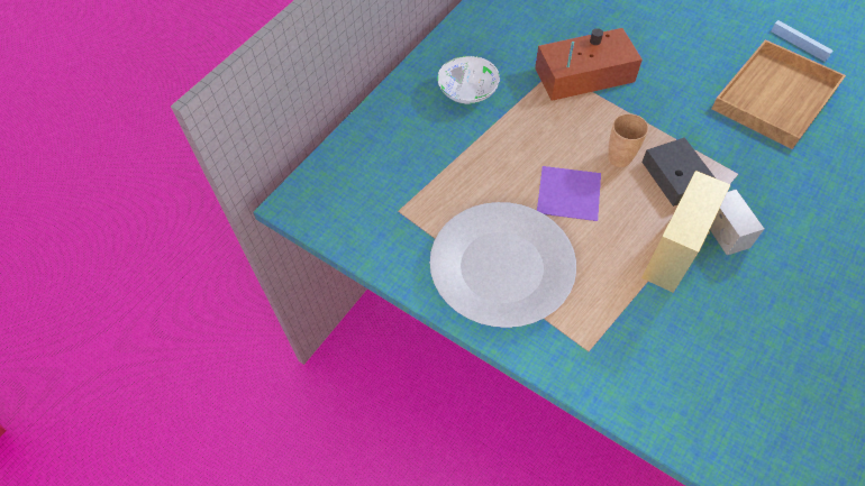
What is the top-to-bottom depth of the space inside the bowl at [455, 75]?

about 3.8 centimetres

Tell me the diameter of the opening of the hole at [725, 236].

about 2.8 centimetres

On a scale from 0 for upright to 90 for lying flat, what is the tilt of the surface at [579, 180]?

about 90°

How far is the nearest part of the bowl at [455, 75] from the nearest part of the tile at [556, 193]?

about 17.4 centimetres

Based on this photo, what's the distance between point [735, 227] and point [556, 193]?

about 29.2 centimetres

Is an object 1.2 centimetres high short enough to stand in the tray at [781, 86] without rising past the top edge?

yes

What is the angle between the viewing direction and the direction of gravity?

about 33°

